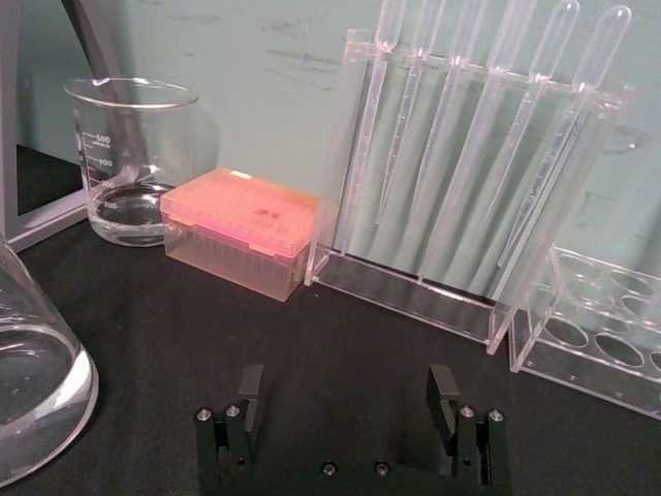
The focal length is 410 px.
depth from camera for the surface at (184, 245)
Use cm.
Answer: 32.2 cm
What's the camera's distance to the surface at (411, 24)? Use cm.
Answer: 28.4 cm
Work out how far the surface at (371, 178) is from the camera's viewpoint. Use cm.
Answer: 34.5 cm
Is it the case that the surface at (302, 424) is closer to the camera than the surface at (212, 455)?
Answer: no
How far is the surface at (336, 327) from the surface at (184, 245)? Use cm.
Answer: 13.6 cm
